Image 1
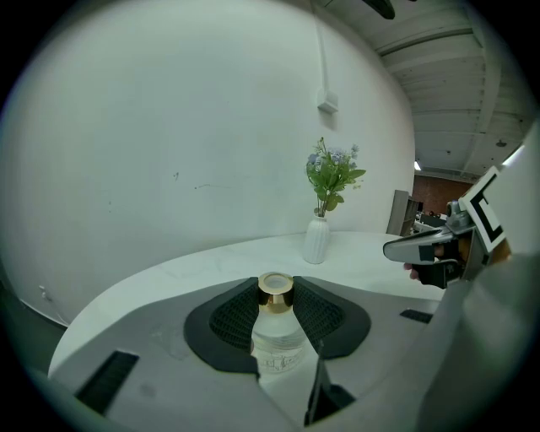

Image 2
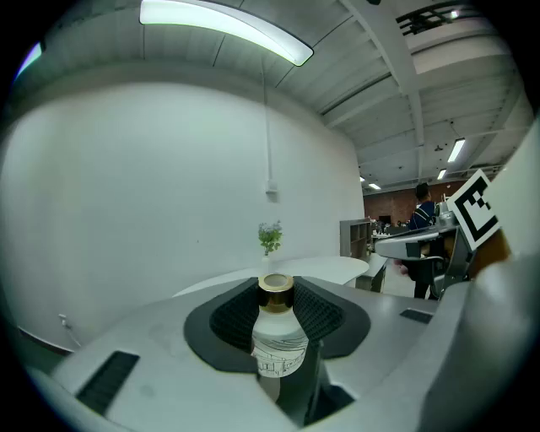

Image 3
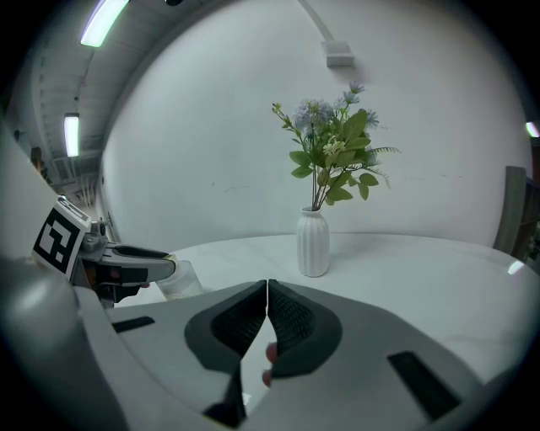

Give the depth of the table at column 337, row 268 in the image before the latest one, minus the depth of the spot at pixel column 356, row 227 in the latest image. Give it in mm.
365 mm
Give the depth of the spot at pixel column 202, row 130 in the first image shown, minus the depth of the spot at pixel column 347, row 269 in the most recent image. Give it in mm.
73 mm
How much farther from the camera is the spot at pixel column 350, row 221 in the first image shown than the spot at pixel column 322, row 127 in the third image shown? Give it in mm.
481 mm
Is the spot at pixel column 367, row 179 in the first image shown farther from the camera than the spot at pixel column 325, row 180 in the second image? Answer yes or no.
no
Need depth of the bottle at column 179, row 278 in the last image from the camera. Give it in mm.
145 mm
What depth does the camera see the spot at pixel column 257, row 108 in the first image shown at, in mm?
324 mm
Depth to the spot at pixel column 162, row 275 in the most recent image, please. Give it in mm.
136 mm
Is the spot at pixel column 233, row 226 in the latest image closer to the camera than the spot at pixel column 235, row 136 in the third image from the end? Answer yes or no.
no
